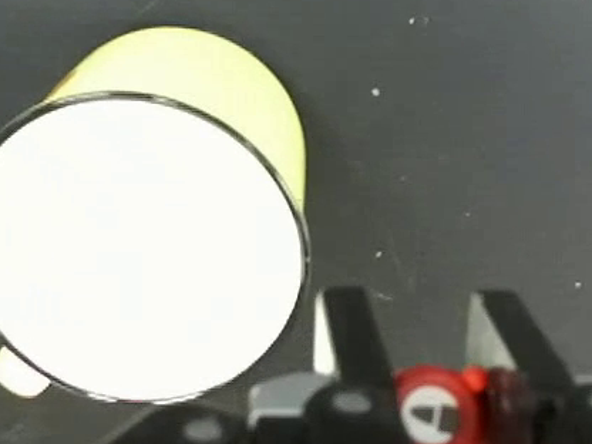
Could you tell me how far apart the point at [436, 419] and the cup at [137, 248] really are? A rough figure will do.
About 14 centimetres.
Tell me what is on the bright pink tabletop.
The surface is dark grey, not pink; a cup is on it.
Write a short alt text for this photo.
A robot gripper reaches over a dark surface beside a yellow-green mug with a bright white opening and a dark rim.
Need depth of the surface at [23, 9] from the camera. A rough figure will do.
The depth is 34 centimetres.
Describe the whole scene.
A wrist camera looks down at a dark surface dotted with small white specks. A yellow-green cup with a dark rim and a very bright white interior fills much of the left side. The gripper's dark fingers and a red round part marked with a white letter A show at the bottom.
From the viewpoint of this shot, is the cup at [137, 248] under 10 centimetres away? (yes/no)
No.
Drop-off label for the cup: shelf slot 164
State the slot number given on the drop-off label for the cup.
The label gives shelf slot 164.
